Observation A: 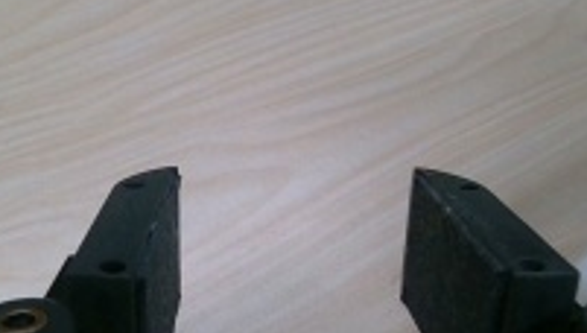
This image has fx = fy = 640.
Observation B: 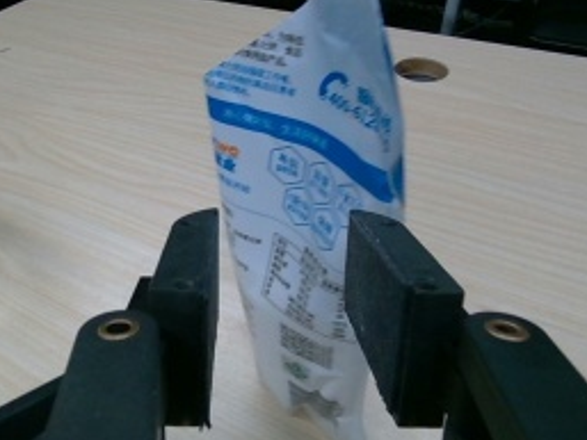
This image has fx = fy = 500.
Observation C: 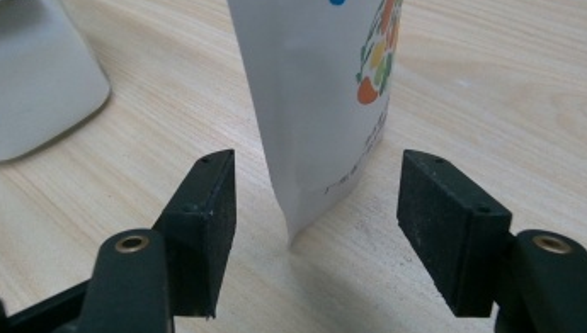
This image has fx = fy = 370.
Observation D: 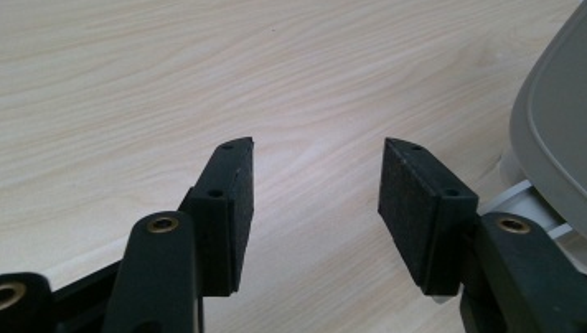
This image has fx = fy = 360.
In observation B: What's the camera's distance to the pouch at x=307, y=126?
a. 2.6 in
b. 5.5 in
b.
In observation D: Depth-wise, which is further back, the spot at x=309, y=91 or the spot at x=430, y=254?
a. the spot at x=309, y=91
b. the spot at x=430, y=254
a.
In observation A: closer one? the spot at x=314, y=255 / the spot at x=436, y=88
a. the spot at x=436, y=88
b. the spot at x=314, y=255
b.
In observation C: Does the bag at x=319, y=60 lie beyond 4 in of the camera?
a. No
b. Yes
a.
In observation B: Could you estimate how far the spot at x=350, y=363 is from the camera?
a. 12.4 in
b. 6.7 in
b.
